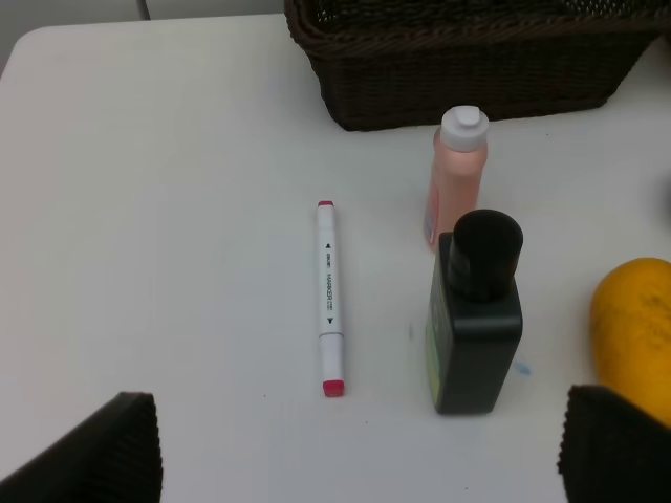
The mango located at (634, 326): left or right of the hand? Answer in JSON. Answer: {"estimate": "right"}
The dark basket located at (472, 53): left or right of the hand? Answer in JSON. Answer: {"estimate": "right"}
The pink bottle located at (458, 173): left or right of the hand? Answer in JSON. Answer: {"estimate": "right"}
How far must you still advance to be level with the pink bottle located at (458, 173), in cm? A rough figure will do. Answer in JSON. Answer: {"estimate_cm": 27}
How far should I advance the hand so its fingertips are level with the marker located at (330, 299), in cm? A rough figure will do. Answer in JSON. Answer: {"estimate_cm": 27}
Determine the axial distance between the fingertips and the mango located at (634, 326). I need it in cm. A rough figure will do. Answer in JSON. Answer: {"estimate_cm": 21}
